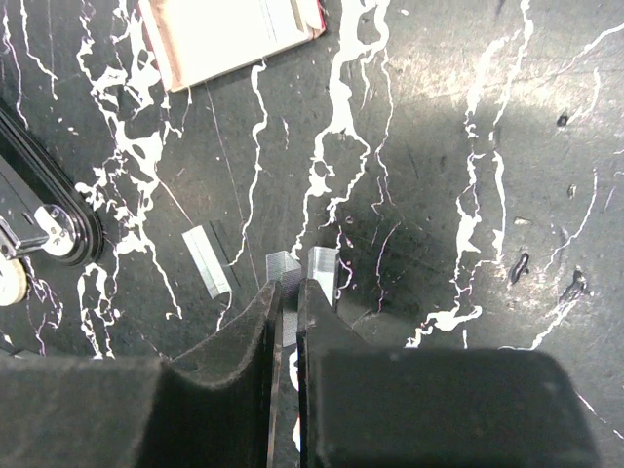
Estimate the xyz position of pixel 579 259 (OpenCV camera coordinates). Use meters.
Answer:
(0.103, 0.010, 0.161)

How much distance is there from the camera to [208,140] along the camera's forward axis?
7.76 inches

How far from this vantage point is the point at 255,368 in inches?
3.01

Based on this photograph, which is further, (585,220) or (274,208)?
(274,208)

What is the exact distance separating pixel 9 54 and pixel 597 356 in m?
0.313

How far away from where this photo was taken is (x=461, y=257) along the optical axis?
0.175 metres

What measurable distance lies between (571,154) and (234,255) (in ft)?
0.489

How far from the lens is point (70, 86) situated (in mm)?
214

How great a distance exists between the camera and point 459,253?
174mm

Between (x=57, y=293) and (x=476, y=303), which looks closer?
(x=476, y=303)

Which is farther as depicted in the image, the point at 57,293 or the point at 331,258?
the point at 57,293

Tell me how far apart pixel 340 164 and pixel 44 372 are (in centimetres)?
15.7

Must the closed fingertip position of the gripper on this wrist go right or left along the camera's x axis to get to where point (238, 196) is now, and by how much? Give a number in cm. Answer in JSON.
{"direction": "left", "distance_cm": 2.7}

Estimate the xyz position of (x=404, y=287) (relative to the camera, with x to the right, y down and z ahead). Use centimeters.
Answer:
(4.0, 2.3, 18.5)

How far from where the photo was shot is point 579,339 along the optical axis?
0.168 meters

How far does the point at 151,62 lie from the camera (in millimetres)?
197

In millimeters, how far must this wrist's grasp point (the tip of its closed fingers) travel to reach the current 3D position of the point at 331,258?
46

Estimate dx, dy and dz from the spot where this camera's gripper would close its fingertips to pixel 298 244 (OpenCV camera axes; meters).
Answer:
(0.002, -0.014, 0.046)

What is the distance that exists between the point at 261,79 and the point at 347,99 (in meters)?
0.039

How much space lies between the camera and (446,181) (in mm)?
169

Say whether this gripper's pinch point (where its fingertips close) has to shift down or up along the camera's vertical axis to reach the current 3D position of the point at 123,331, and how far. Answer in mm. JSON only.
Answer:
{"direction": "down", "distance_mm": 37}

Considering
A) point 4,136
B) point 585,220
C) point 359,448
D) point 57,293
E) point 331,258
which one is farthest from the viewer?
point 57,293

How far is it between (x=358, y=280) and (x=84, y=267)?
15.8 centimetres

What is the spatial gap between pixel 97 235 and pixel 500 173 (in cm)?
20.0

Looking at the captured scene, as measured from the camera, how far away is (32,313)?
0.859ft

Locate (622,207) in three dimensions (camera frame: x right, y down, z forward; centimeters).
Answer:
(11.3, -1.0, 15.3)

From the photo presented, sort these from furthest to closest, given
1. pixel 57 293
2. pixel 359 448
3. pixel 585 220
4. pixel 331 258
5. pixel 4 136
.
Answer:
pixel 57 293
pixel 4 136
pixel 331 258
pixel 585 220
pixel 359 448
